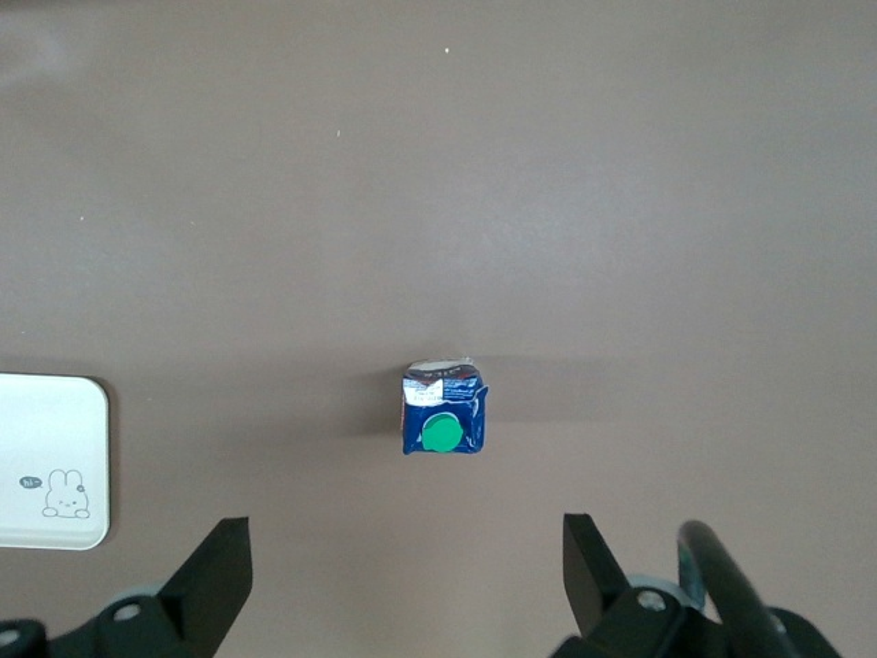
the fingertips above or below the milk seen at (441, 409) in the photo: Below.
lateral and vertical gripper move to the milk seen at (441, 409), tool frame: 13 mm right / 38 mm down.
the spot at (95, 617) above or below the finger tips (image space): Below.
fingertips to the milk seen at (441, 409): 283 mm.
